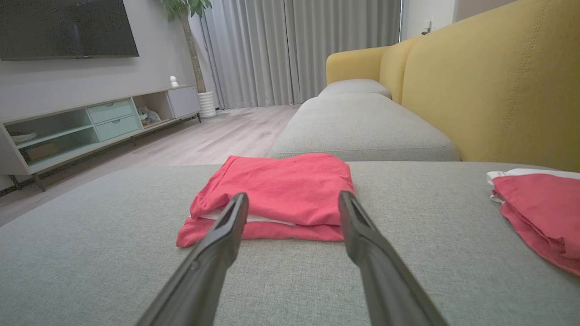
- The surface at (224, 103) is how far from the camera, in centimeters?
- Depth: 403.9 centimeters.
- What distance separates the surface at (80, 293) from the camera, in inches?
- Roughly 8.6 inches.
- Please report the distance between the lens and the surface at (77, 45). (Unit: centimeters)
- About 181.6 centimeters.
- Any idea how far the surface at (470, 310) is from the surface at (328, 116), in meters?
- Somewhere around 0.782 meters.
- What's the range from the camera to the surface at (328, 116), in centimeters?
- The surface at (328, 116) sits about 86.5 centimeters away.
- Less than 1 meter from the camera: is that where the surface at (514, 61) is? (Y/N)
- Y.
